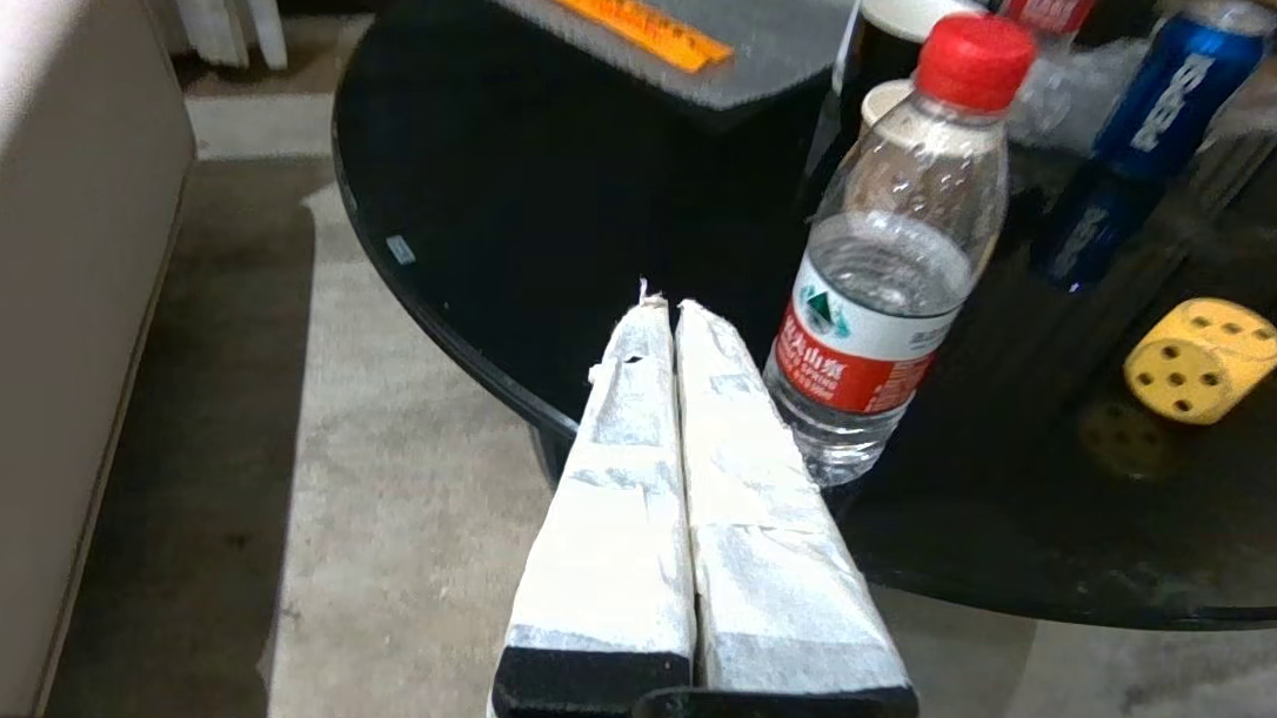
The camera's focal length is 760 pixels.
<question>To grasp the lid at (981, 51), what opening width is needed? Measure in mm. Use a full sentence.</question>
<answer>The width across the lid at (981, 51) works out to 31 millimetres.</answer>
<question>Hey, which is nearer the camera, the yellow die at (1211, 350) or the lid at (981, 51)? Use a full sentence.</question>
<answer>Comparing how far the yellow die at (1211, 350) and the lid at (981, 51) are from the camera, the nearer is the lid.</answer>
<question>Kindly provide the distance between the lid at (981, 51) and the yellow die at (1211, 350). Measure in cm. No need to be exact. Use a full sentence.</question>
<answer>The segment joining the lid at (981, 51) and the yellow die at (1211, 350) has a length of 27 centimetres.</answer>
